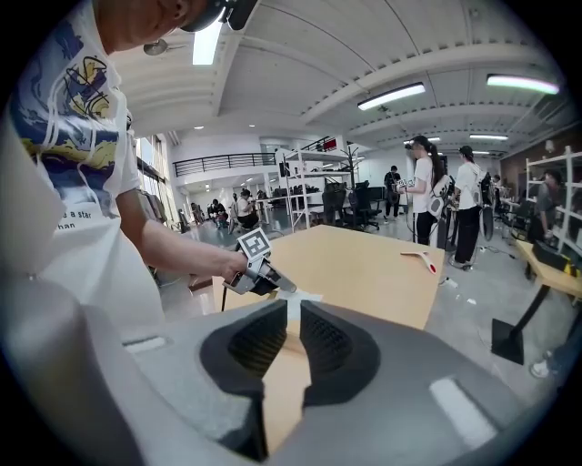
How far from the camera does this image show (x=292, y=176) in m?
2.859

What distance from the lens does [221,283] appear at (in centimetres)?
60.8

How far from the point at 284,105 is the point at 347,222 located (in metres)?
2.728

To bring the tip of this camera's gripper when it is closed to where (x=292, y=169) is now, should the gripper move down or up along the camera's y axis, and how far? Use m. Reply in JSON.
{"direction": "up", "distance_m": 1.451}

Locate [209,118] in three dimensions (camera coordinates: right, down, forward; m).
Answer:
(-1.426, -1.938, 1.727)

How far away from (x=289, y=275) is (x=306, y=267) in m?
0.097

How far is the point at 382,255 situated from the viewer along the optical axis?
0.619 meters

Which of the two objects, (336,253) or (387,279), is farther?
(336,253)

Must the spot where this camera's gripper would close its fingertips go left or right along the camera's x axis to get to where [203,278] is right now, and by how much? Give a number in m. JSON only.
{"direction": "left", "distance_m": 1.362}

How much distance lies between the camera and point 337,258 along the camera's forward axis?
684mm

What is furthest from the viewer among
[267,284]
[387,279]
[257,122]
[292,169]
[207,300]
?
[292,169]

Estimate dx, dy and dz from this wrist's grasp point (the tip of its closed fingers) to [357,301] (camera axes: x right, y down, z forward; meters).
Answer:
(0.214, 0.170, 0.282)

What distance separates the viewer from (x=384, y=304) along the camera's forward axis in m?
0.346

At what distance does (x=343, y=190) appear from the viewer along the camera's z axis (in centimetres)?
226.6

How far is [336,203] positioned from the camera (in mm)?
2308

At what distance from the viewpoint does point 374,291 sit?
40.9cm

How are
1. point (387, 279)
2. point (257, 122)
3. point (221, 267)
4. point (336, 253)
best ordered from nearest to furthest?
point (221, 267), point (387, 279), point (336, 253), point (257, 122)

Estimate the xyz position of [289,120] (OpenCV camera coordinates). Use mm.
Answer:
(-76, -2470, 2548)

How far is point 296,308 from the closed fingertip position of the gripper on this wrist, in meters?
0.237

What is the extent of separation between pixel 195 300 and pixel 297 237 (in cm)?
160.9

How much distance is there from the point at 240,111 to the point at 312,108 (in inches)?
57.64

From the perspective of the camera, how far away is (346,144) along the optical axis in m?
3.532

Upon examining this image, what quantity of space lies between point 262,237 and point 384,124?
4546mm

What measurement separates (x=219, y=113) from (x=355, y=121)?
10.833 feet

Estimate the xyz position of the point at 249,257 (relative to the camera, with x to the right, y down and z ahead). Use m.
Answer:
(-0.101, 0.058, 0.309)

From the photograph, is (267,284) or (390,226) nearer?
(267,284)

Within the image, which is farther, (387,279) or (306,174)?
(306,174)
